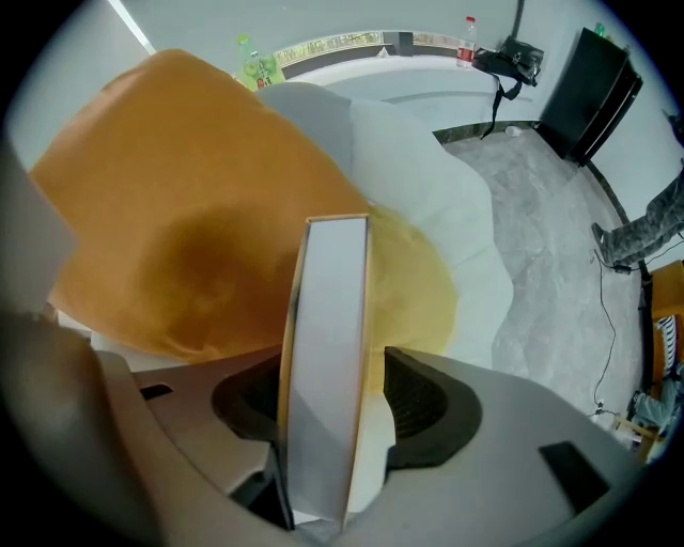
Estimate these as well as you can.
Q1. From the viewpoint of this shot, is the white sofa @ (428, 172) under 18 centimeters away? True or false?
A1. False

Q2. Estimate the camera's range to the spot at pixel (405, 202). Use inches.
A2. I'd say 11.7 inches.

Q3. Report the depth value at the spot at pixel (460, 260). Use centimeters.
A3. Its depth is about 27.9 centimeters.

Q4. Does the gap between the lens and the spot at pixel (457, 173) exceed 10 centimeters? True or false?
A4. True

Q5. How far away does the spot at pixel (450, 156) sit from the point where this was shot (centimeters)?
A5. Around 27.8 centimeters.

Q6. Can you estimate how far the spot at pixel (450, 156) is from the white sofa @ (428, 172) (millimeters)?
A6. roughly 81 millimeters

